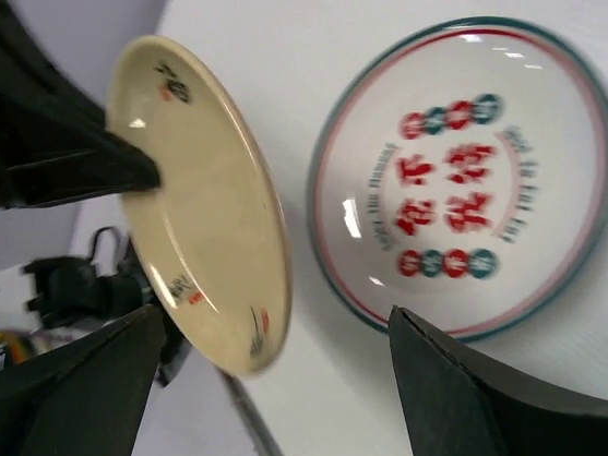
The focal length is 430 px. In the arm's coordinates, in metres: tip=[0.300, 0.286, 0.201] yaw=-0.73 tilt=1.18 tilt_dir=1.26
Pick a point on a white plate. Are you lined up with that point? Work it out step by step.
White plate: pixel (466, 163)
Where the gripper would land, going straight down: (463, 317)
Gap right in the image ≈ 0.003 m
Gap up in the image ≈ 0.097 m
Image right, in the arm's axes = (cos(yaw), sin(yaw)) = (cos(-0.73), sin(-0.73)) = (0.745, -0.667)
Image up, in the arm's axes = (-sin(yaw), cos(yaw)) = (0.667, 0.745)
Move = gap right × image right + gap up × image up = 0.003 × (0.745, -0.667) + 0.097 × (0.667, 0.745) = (0.067, 0.070) m
New position = tip + move = (0.300, 0.286) + (0.067, 0.070) = (0.367, 0.356) m
Distance to move = √(0.067² + 0.070²) = 0.097 m
Lined up (within 0.02 m)? 0.097 ≥ 0.02, so no
